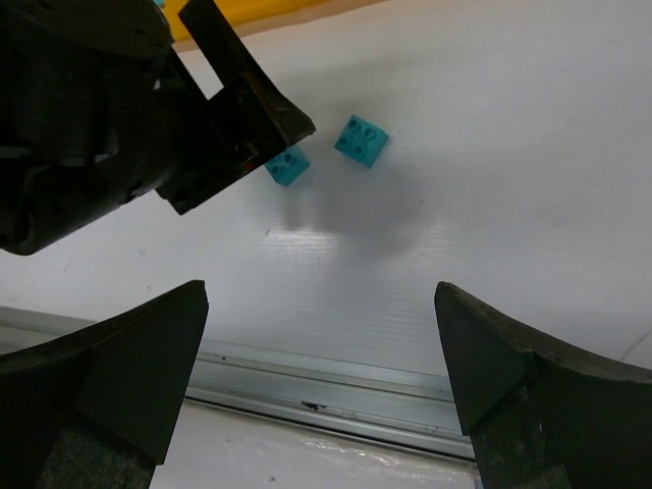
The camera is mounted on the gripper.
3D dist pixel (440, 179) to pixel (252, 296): 20.1 centimeters
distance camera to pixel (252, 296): 37.9 centimeters
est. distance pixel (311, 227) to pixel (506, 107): 18.5 centimeters
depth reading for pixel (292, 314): 36.0 centimeters
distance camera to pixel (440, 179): 31.6 centimeters
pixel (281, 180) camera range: 35.5 centimeters
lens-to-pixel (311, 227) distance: 35.9 centimeters
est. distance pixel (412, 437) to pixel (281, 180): 24.2 centimeters
